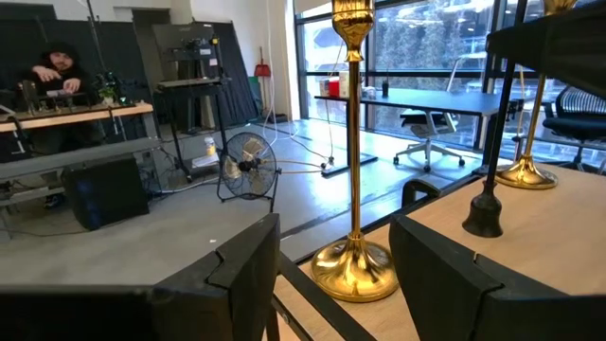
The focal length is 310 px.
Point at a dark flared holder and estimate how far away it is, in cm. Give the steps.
Position in the image: (483, 225)
Endpoints: (482, 191), (482, 236)
Span in pixels = 236 - 191 = 45 px
Real span: about 3.9 cm
Distance from the camera = focal length * real span / span in pixels = 310 * 3.9 / 45 = 26.9 cm
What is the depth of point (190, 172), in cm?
312.6
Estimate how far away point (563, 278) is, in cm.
21.3
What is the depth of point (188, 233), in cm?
219.8
